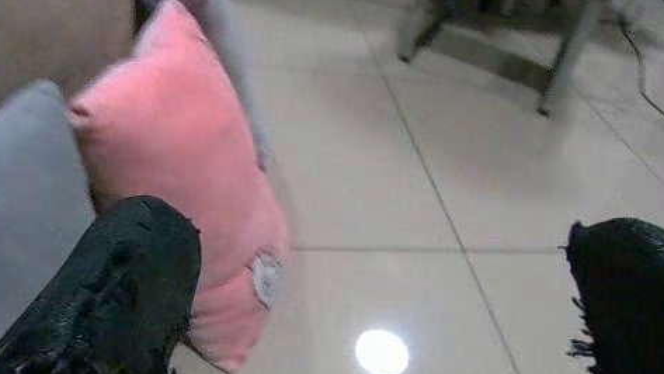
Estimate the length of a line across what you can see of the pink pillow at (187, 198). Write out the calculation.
True size ≈ 35.2 cm
Endpoints: (128, 60), (251, 347)
Size in pixels = sqrt((251 - 128)^2 + (347 - 60)^2) = 312 px
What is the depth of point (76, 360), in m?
0.061
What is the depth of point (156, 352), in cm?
7.6
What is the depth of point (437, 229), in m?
0.929
